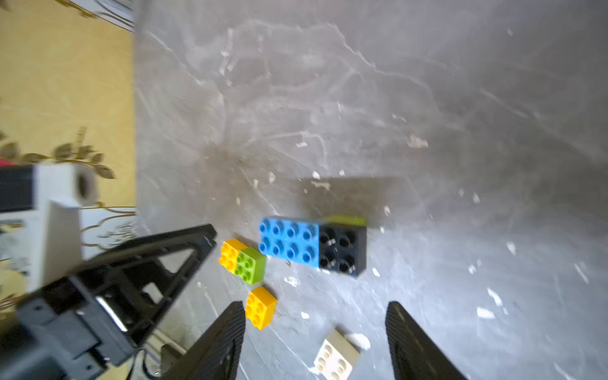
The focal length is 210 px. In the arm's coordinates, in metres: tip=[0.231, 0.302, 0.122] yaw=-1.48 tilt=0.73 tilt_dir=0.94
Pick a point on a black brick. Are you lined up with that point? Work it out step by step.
Black brick: pixel (342, 251)
Going straight down, the gripper lands at: (366, 266)
Error right in the picture ≈ -0.013 m
Error up in the picture ≈ 0.010 m
Picture right, in the arm's axes = (cos(yaw), sin(yaw)) = (cos(-1.48), sin(-1.48)) = (0.091, -0.996)
Picture up, in the arm's axes = (-sin(yaw), cos(yaw)) = (0.996, 0.091)
Move = error right × picture right + error up × picture up = -0.013 × (0.091, -0.996) + 0.010 × (0.996, 0.091) = (0.009, 0.014) m
Target = tip + move = (0.231, 0.302) + (0.009, 0.014) = (0.240, 0.316) m
Distance to move = √(0.009² + 0.014²) = 0.017 m
Lined up (within 0.02 m)? 0.017 < 0.02, so yes
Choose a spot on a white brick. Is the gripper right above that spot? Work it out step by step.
White brick: pixel (335, 358)
Going straight down, the gripper lands at: (366, 266)
Error right in the picture ≈ -0.038 m
Error up in the picture ≈ -0.095 m
Picture right, in the arm's axes = (cos(yaw), sin(yaw)) = (cos(-1.48), sin(-1.48)) = (0.091, -0.996)
Picture up, in the arm's axes = (-sin(yaw), cos(yaw)) = (0.996, 0.091)
Move = error right × picture right + error up × picture up = -0.038 × (0.091, -0.996) + (-0.095) × (0.996, 0.091) = (-0.098, 0.029) m
Target = tip + move = (0.231, 0.302) + (-0.098, 0.029) = (0.133, 0.331) m
Distance to move = √((-0.098)² + 0.029²) = 0.102 m
Lined up (within 0.02 m)? 0.102 ≥ 0.02, so no
